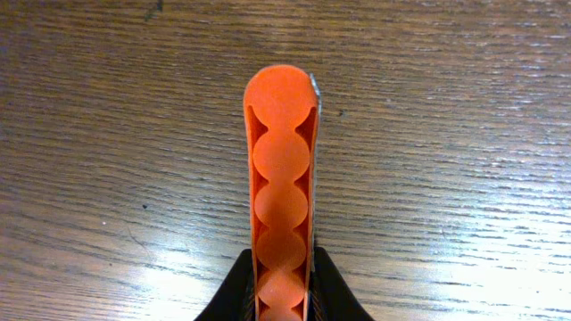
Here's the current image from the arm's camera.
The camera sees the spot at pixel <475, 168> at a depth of 8 centimeters.
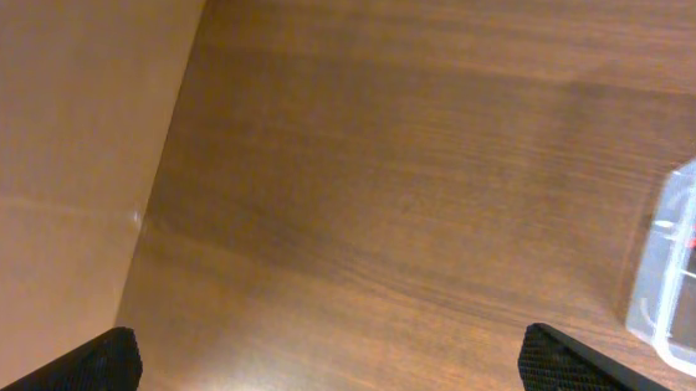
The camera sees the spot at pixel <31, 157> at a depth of 41 centimeters.
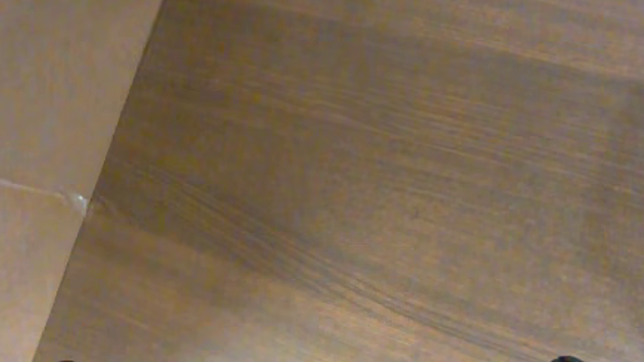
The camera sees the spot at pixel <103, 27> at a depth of 52 centimeters.
